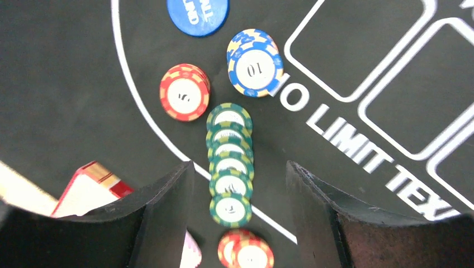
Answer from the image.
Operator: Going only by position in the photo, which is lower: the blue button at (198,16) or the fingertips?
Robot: the fingertips
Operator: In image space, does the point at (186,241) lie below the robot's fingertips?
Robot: yes
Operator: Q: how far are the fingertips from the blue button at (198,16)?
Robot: 131 mm
